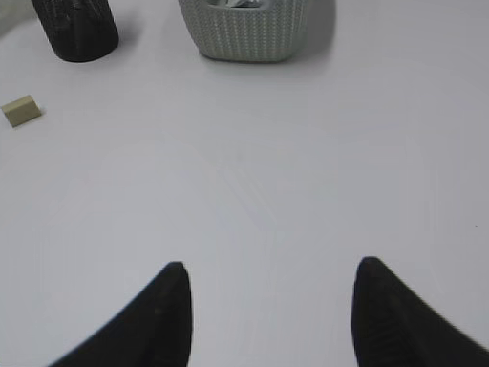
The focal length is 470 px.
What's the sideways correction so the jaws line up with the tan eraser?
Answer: 9.6 in left
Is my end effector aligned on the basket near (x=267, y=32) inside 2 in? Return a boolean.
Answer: true
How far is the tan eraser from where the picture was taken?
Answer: around 18.6 in
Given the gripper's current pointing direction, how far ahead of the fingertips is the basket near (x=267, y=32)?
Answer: around 16.6 in
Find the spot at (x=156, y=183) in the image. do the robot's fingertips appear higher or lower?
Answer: lower
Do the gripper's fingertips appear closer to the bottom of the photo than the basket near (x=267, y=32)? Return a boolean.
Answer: true
